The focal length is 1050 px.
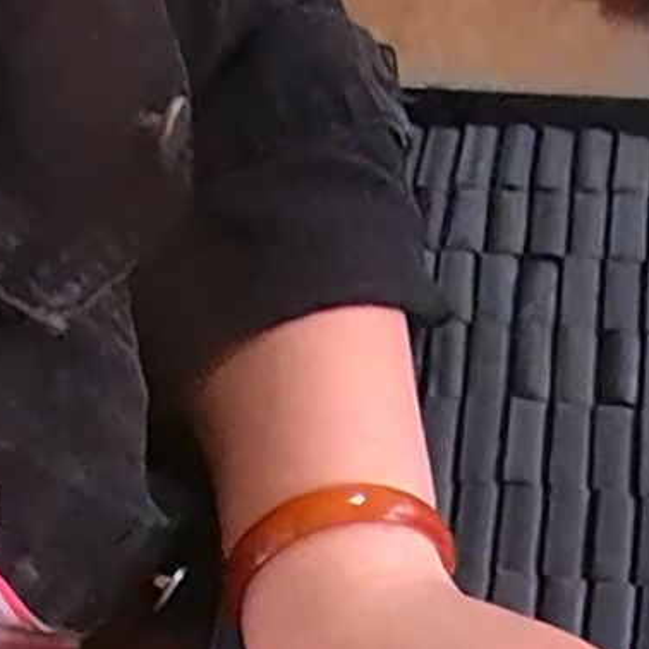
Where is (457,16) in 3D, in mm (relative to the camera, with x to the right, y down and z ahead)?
(60, -135, 482)

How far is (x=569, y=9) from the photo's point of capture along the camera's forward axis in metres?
0.48

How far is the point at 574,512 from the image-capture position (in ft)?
1.10

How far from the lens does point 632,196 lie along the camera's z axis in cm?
40.6

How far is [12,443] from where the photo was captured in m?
0.22

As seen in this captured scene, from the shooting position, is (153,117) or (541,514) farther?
(541,514)

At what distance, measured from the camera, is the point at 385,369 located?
0.30 metres

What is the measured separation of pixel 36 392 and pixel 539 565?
0.17 meters

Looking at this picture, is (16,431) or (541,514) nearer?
(16,431)

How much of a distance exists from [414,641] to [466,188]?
8.90 inches

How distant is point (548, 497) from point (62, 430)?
172 mm

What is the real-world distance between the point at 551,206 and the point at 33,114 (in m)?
0.24

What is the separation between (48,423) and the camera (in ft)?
0.76

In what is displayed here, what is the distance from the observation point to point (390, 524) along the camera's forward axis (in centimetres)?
25.7

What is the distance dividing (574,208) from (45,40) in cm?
24.3

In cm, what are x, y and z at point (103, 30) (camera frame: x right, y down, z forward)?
(-4.5, -5.9, 22.5)

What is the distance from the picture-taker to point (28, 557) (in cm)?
23.6

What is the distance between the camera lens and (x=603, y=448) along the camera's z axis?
0.34 meters

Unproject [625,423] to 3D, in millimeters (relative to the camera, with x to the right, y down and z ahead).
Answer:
(103, 34, 351)

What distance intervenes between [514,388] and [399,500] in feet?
0.37
